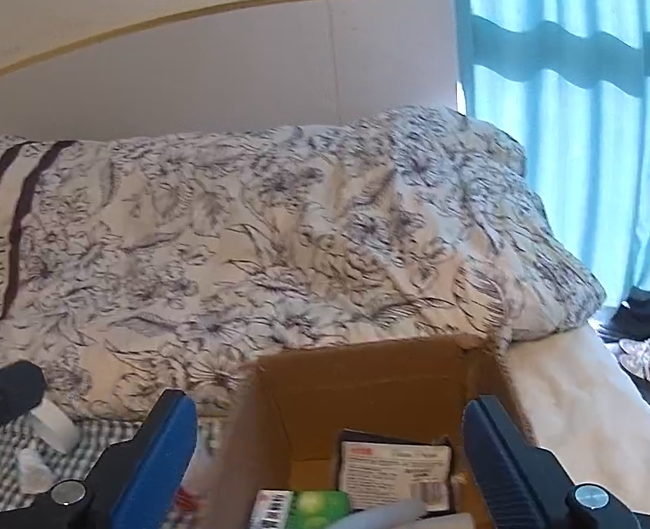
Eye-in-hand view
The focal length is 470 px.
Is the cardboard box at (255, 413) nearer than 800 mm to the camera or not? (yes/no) yes
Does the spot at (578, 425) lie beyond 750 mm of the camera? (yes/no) no
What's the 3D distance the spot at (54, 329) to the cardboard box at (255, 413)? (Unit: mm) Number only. 460
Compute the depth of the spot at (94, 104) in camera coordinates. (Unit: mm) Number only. 1227
